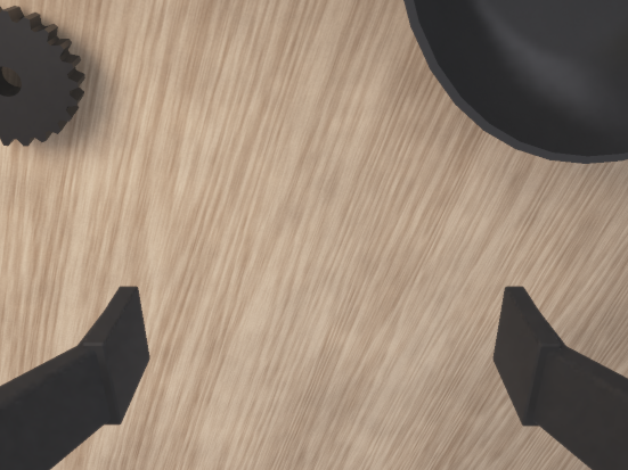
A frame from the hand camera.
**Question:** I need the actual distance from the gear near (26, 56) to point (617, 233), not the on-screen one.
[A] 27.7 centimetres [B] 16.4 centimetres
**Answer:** A

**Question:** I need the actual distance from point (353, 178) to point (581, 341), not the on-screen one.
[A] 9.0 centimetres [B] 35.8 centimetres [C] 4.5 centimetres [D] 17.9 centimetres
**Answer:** D

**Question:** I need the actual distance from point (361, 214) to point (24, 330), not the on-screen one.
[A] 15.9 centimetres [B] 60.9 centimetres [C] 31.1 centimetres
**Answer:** A

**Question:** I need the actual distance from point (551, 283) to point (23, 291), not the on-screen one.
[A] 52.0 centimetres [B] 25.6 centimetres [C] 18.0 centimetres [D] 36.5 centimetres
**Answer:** B

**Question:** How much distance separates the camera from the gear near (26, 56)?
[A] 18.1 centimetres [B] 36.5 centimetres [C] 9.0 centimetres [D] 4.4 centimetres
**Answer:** A

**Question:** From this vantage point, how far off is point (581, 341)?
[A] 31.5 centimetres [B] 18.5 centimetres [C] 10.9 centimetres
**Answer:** A

